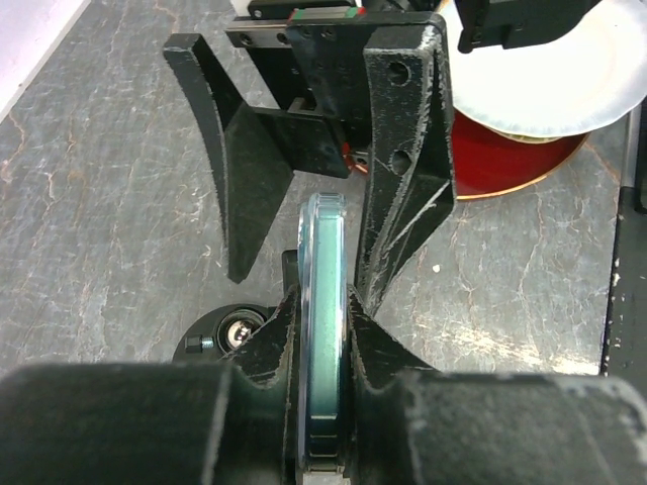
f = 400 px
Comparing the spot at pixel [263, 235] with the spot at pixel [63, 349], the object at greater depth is the spot at pixel [63, 349].
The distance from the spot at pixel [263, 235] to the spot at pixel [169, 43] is 10.6 centimeters.
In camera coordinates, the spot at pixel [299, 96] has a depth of 19.8 centimeters.
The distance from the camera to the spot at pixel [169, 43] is 16.8 centimeters.
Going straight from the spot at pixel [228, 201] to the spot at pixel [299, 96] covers 6.3 centimeters.
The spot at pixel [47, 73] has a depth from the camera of 51.1 centimeters.
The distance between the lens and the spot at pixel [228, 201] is 19.7 centimeters.
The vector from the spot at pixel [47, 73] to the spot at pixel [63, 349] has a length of 36.9 centimeters.
